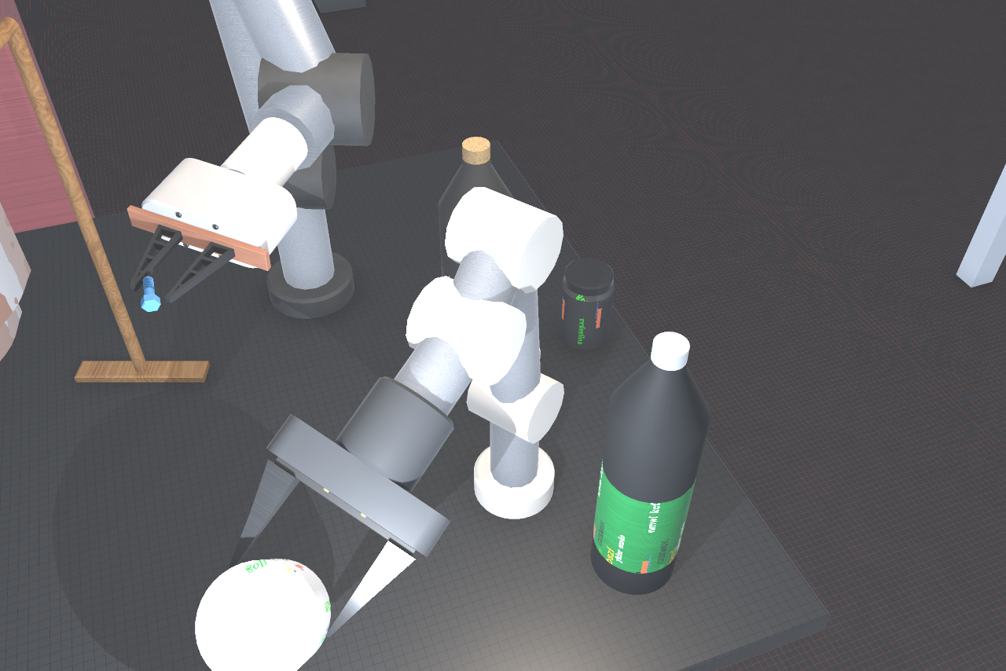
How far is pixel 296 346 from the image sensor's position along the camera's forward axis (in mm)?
1181

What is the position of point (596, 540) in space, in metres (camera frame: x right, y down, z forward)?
(0.094, 0.206, 0.906)

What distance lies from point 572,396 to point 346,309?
34.2 cm

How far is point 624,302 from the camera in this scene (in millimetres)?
2494

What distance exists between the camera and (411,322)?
728 millimetres

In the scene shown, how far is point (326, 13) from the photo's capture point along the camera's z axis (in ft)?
12.645

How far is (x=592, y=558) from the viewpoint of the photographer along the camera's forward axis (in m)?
0.939

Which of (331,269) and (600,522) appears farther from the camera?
(331,269)

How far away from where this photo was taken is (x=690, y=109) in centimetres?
327.1

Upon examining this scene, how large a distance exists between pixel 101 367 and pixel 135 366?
1.94 inches

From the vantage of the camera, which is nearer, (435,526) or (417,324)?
(435,526)

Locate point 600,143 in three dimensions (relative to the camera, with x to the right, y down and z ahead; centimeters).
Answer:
(33.6, -66.0, 310.0)

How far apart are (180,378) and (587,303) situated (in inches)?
20.29

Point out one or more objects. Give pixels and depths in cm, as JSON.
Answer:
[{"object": "jar", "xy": [262, 617], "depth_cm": 63.3}, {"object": "bolt", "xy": [149, 296], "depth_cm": 69.5}]

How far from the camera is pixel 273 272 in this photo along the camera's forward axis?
4.060ft

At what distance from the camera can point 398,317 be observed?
122.3cm

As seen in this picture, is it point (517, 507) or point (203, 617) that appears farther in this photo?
point (517, 507)

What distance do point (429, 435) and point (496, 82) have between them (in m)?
2.907
